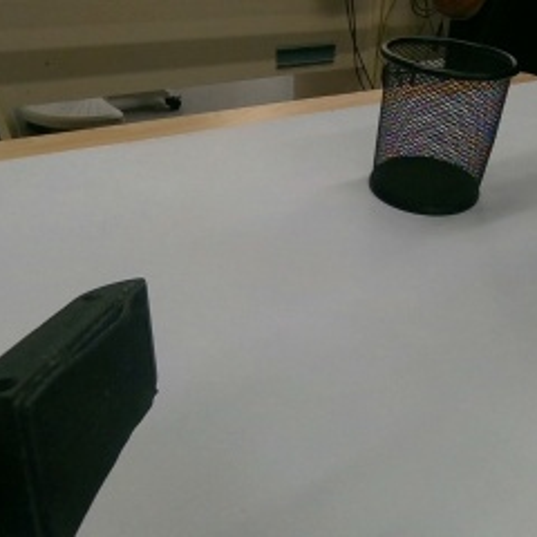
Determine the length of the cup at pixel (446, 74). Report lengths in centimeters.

I'd guess 12.1 cm.

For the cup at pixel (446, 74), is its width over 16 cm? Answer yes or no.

no

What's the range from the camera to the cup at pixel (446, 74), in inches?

I'd say 11.2 in.

